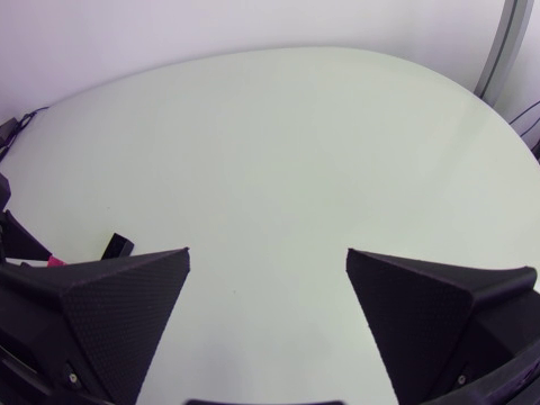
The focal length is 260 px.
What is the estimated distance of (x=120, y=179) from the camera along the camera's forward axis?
40.8 centimetres

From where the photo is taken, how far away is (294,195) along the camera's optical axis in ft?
1.172

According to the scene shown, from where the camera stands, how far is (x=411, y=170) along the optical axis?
36.0 centimetres

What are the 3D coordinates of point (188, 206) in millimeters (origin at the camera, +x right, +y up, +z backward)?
(-120, -6, -364)

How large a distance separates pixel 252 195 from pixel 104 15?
0.669 metres

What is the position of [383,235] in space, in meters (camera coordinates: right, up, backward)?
(0.148, -0.045, -0.312)

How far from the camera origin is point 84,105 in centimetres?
59.1

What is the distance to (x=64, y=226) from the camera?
36.6 centimetres

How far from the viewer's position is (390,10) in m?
0.488

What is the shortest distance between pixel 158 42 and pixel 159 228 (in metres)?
0.554

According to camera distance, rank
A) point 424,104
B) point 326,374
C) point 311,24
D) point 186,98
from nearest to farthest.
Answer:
point 326,374 → point 424,104 → point 186,98 → point 311,24

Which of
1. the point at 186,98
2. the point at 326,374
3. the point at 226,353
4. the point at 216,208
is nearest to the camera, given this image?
the point at 326,374

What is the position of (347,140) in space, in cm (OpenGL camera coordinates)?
(12.8, 10.3, -40.4)

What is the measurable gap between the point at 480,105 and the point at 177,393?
2.658 feet

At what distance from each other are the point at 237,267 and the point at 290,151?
0.199 metres

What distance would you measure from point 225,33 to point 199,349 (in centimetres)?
69.6

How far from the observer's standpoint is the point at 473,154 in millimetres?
364

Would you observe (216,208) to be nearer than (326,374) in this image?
No

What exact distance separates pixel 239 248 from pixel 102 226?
240 mm

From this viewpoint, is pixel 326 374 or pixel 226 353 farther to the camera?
pixel 226 353

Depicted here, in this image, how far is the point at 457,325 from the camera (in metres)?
0.044

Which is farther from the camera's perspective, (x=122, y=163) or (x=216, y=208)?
(x=122, y=163)

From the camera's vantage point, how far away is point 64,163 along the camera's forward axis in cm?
46.0
